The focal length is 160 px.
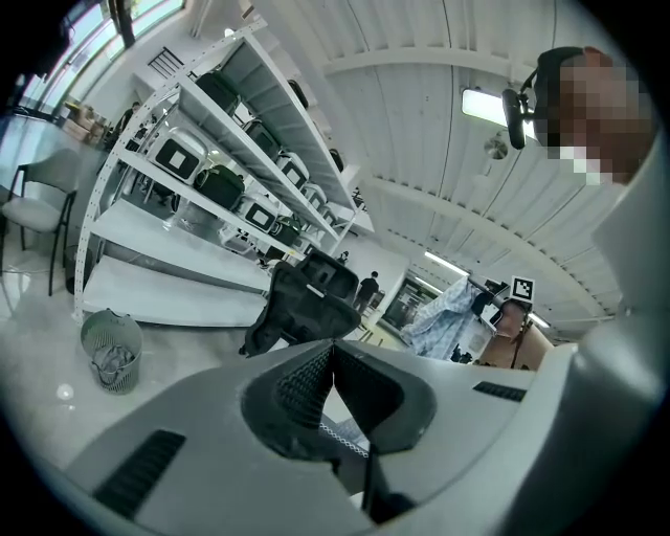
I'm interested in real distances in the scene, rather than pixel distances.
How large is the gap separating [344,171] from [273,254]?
275.4cm

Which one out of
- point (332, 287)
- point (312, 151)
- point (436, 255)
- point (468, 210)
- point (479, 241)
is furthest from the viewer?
point (436, 255)

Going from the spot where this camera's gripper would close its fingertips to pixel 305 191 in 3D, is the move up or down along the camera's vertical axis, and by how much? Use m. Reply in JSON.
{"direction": "up", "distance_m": 0.737}

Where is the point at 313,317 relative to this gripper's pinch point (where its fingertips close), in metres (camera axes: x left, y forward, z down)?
(0.113, 0.705, 0.236)

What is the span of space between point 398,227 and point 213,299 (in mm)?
4113

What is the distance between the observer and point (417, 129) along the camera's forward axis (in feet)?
4.441

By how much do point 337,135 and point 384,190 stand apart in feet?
4.015

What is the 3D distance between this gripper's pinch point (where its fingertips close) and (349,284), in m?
0.674

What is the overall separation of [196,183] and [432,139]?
7.587 feet

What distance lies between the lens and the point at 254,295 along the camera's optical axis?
6.801ft

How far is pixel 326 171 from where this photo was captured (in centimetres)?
143.2

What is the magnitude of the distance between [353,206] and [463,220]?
67.74 inches

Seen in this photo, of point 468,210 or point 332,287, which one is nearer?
point 332,287

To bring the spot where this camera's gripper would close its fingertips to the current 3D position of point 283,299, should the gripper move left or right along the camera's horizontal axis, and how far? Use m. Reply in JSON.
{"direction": "left", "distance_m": 0.287}

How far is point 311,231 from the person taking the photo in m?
2.213

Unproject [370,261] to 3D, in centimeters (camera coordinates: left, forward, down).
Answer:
(-119.2, 502.1, -8.5)

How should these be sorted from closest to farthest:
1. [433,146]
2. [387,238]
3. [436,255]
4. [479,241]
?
[433,146] → [479,241] → [436,255] → [387,238]

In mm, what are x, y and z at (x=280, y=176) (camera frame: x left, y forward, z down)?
(370, 989, -611)

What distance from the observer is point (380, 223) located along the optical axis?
4.119 metres

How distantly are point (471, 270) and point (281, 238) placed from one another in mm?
4297

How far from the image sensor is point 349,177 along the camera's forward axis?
2286mm

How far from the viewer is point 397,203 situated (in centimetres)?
300.2

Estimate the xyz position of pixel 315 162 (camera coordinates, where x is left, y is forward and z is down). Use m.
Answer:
(0.172, 1.391, -0.993)

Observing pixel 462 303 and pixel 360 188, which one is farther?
pixel 360 188

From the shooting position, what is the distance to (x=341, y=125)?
165.7 cm

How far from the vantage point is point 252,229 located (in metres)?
1.055
